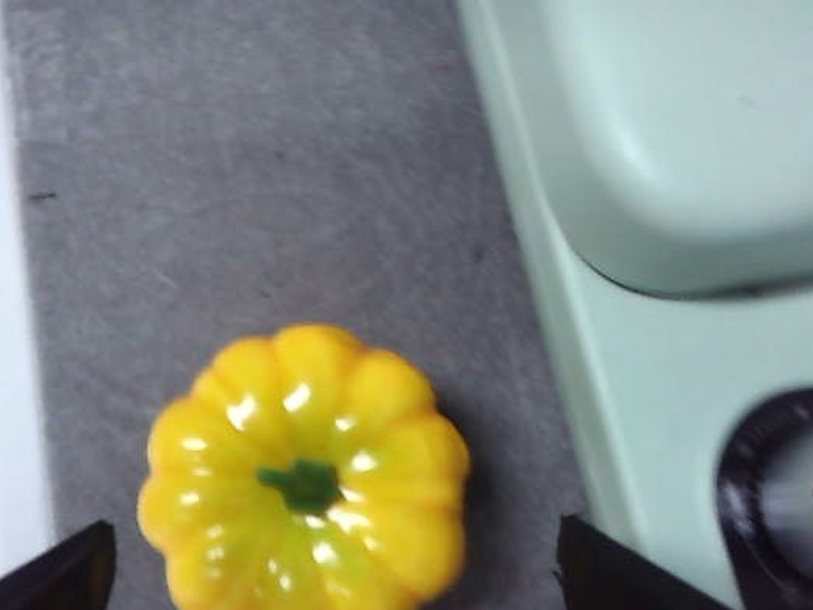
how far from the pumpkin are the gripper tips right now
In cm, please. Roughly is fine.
3 cm.
